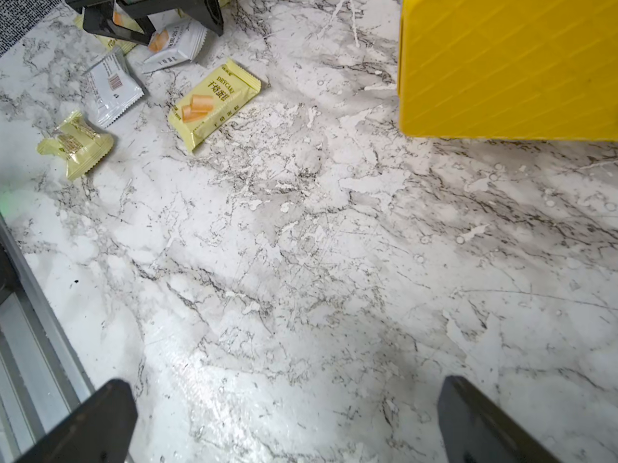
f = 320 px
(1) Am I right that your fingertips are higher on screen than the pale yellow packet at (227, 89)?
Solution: No.
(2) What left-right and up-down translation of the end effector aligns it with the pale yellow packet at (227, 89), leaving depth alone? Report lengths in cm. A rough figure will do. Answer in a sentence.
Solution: Centering the claw on the pale yellow packet at (227, 89) means moving it 5cm to the left and 5cm up.
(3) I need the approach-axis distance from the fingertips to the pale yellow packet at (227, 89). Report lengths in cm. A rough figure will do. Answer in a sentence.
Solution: In the pointing direction, the distance still to close between the jaws and the pale yellow packet at (227, 89) is 25cm.
